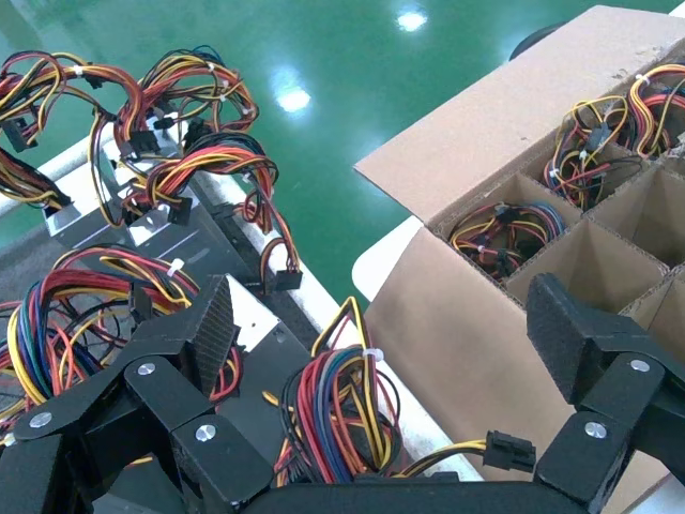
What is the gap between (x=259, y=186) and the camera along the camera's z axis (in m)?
0.340

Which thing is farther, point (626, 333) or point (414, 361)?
point (414, 361)

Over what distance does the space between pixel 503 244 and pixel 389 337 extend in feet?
0.447

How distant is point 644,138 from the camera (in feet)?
1.465

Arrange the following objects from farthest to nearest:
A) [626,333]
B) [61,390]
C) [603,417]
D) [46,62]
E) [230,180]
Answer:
[230,180] → [46,62] → [61,390] → [626,333] → [603,417]

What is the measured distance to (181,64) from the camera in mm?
443

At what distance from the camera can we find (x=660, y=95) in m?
0.438

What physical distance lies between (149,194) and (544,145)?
1.174ft

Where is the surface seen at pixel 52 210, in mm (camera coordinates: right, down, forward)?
(-278, -45, 449)

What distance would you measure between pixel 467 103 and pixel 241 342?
36.4cm

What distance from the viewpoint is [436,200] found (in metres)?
0.435

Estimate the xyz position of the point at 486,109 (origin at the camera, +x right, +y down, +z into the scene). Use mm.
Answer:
(153, -156, 492)

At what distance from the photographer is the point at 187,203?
1.237ft

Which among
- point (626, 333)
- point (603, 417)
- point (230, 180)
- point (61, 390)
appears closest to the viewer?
point (603, 417)

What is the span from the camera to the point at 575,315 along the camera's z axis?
12.7 cm

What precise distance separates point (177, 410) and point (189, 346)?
3.0cm

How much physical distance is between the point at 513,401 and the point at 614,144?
265mm

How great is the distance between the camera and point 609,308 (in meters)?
0.409

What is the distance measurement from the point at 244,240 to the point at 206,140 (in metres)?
0.136

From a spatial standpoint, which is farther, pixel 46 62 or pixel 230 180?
pixel 230 180

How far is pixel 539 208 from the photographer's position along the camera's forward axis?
1.364ft

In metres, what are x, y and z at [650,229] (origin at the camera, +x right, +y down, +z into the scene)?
(0.295, -0.026, 0.439)

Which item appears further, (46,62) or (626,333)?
(46,62)
